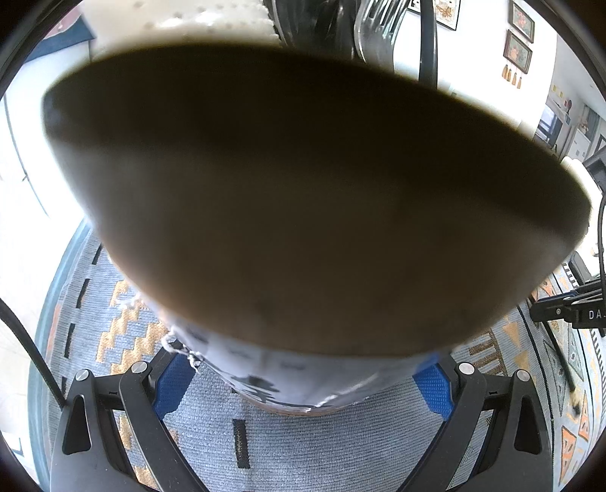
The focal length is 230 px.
> Need depth of the surface at (261, 425) from the camera. Give it in inches.
The distance between the camera and the surface at (261, 425) comes out to 3.3 inches.
> What's the depth of the surface at (463, 86) in this frame (inches)?
In camera coordinates, the surface at (463, 86) has a depth of 20.4 inches.
> Check which of the surface at (353, 435) and the surface at (147, 329) is farther from the camera.
Ranking the surface at (353, 435) and the surface at (147, 329) by depth, the farther comes out as the surface at (147, 329).
> What's the range from the camera to the surface at (379, 408) (inches)?
The distance from the camera to the surface at (379, 408) is 3.6 inches.
> For the log: distance between the surface at (267, 425) and the surface at (353, 435) (inches)?
The Euclidean distance from the surface at (267, 425) to the surface at (353, 435) measures 1.6 inches.
> Can you tell how far the surface at (170, 427) is from the camera (inches)?
From where the picture was taken, the surface at (170, 427) is about 3.0 inches away.
> For this image, determine the depth of the surface at (267, 425). Give it in inches.
Seen from the camera, the surface at (267, 425) lies at a depth of 3.3 inches.
